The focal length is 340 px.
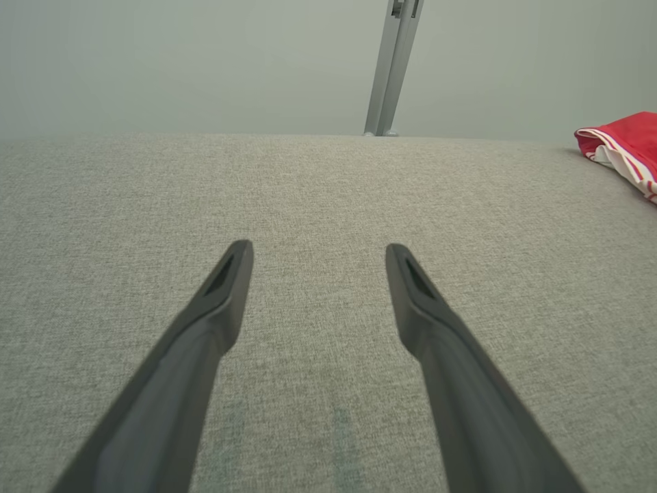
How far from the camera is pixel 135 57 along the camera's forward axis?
1.738 ft

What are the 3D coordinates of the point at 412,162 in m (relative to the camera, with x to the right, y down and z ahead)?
(0.086, -0.087, 0.347)

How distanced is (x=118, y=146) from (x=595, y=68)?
0.959m

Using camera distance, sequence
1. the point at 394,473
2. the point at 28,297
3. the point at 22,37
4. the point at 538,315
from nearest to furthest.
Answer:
the point at 394,473 → the point at 28,297 → the point at 538,315 → the point at 22,37

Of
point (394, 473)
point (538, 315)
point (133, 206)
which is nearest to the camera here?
point (394, 473)

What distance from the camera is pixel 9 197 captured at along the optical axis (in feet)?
0.761

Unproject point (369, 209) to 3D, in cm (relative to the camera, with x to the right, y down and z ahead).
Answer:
(3.2, -2.9, 26.4)

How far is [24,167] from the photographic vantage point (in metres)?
0.267

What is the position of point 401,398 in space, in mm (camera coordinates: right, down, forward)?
(34, 72, 161)

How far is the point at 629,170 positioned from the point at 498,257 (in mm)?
266

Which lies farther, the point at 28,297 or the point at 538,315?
the point at 538,315

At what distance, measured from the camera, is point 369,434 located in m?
0.149

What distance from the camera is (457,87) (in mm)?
708

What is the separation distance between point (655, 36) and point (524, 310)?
3.061 ft

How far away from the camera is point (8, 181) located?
0.249 meters

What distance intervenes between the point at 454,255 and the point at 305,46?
0.519 m

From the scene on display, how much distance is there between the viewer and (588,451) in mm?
156

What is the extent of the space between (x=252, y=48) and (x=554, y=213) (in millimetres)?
532

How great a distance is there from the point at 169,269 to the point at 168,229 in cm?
3.8

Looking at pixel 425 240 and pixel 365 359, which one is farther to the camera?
pixel 425 240

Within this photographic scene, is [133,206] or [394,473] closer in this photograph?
[394,473]

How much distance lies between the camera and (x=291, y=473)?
0.442ft

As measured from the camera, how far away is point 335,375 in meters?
0.165
